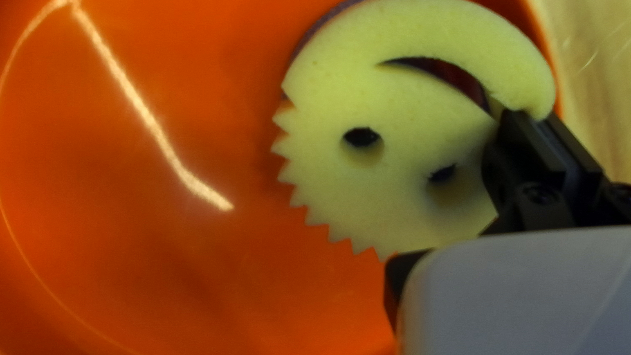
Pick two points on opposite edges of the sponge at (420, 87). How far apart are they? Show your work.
Physical size ≈ 9.8 cm
Edge pixels: (340, 240), (466, 0)
Size in pixels = sqrt((466 - 340)^2 + (240 - 0)^2) = 271 px
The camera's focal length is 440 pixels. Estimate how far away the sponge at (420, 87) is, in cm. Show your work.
Distance = focal length * physical size / size in pixels = 440 * 9.8 / 271 = 15.9 cm
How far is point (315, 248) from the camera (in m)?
0.212
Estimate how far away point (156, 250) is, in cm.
19.6
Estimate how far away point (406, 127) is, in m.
0.150
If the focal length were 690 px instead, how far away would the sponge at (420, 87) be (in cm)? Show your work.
Distance = focal length * physical size / size in pixels = 690 * 9.8 / 271 = 25.0 cm
